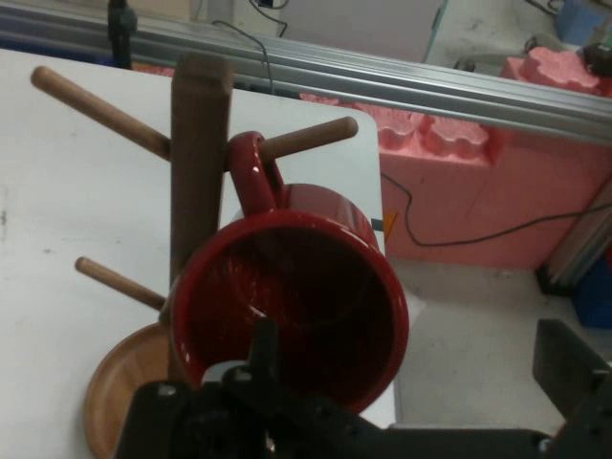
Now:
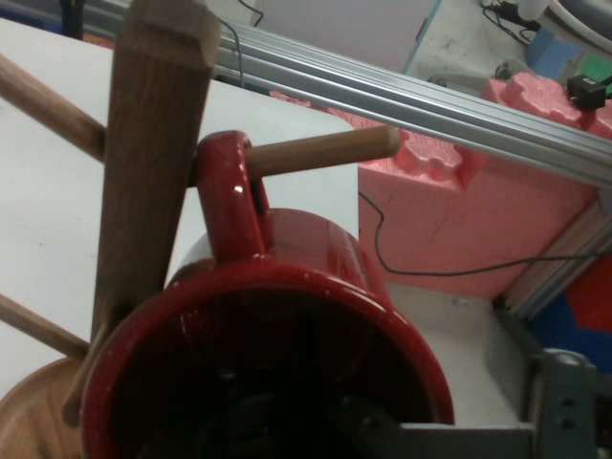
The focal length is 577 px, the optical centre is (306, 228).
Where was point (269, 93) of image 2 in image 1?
[298, 95]
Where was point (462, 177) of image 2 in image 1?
[490, 153]
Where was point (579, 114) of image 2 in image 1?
[596, 80]
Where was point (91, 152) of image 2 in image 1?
[161, 155]
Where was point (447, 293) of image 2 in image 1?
[489, 266]
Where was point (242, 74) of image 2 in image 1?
[272, 81]
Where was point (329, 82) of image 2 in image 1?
[353, 79]
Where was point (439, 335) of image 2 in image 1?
[484, 307]
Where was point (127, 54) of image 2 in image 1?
[180, 93]
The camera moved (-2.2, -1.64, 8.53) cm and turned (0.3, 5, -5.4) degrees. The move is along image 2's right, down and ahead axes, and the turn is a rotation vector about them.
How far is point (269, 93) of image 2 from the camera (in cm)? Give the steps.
Match in image 1: (298, 95)
Lens distortion: small
With the camera's turn undone = (298, 95) rotated by (-0.3, -5, 5.4) degrees = (260, 95)
Disparity in x = 260 - 269 = -9 px, too small to triangulate
Depth by eye ≈ 101.6 cm
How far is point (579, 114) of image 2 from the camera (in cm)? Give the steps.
Match in image 1: (596, 80)
Lens distortion: small
With the camera's turn undone = (596, 80) rotated by (-0.3, -5, 5.4) degrees = (547, 113)
Disparity in x = 547 - 579 = -32 px
Pixels from centre = 547 - 306 = 241 px
Depth = (focal length * move right - pixels from centre * move ahead) / disparity = (577 * (-2.2) - 241 * 8.53) / (-32) = (-1269.4 - 2055.73) / (-32) = -3325.13 / (-32) = 103.9 cm
